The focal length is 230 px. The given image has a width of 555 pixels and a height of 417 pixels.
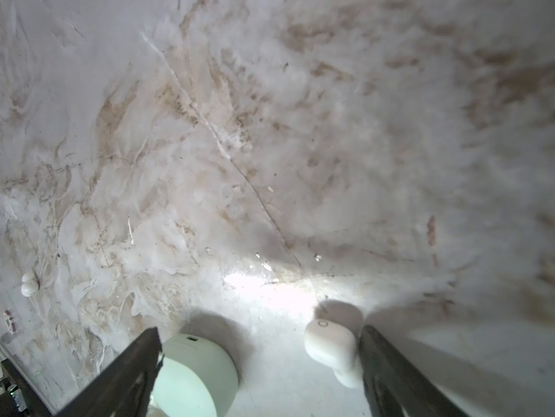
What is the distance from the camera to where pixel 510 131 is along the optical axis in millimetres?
72

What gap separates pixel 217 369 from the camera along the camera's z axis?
0.126 m

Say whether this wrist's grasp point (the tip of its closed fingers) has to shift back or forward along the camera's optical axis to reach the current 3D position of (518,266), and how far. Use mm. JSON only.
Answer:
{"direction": "back", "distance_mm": 18}

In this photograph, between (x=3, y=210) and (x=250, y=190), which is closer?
(x=250, y=190)

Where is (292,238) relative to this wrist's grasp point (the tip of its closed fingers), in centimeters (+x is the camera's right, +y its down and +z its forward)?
(1.5, -3.7, 1.3)

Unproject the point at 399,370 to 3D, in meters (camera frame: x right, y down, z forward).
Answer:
(0.036, 0.045, 0.073)

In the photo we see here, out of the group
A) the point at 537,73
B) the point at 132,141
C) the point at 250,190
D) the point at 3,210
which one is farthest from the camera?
the point at 3,210

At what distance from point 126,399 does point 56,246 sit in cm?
24.3

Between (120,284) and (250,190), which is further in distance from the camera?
(120,284)

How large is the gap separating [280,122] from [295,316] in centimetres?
8.5

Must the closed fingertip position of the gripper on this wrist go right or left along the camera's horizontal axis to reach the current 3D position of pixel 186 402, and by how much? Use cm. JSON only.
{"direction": "left", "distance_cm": 4.2}

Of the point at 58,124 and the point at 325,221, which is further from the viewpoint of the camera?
the point at 58,124

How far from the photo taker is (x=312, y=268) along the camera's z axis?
10.6 cm

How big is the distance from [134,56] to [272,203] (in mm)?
118

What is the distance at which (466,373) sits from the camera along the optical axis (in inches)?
3.44

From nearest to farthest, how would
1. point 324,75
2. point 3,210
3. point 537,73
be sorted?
point 537,73
point 324,75
point 3,210

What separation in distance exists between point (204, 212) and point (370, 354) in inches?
3.83

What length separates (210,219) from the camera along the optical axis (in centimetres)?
12.7

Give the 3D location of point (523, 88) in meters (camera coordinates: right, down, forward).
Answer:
(0.067, -0.031, 0.069)

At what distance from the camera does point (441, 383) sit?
0.091m

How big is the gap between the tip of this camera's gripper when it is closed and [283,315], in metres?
0.025

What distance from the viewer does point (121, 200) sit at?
161 mm

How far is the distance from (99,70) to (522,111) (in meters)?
0.212

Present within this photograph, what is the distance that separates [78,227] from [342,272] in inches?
9.03

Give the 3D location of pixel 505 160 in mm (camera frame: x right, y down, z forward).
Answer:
(66, -13, 73)

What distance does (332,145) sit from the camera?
9.3cm

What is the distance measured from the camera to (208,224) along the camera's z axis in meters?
0.128
